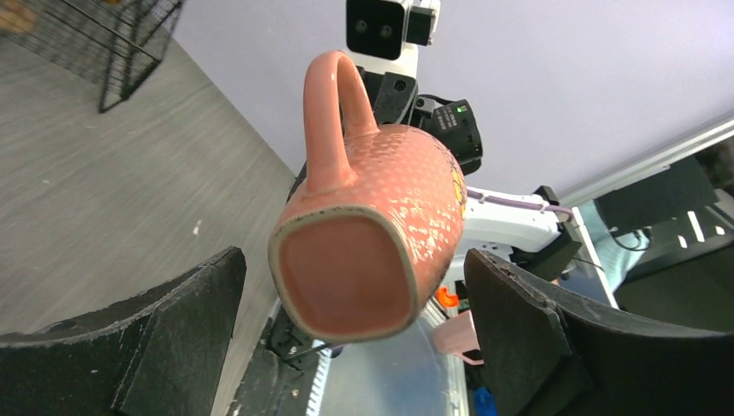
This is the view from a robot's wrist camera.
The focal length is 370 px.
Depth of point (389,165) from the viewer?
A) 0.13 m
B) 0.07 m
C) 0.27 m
A

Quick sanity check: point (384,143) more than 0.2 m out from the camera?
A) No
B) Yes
A

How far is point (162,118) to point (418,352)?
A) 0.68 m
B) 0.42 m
A

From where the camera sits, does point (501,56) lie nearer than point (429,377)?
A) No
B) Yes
B

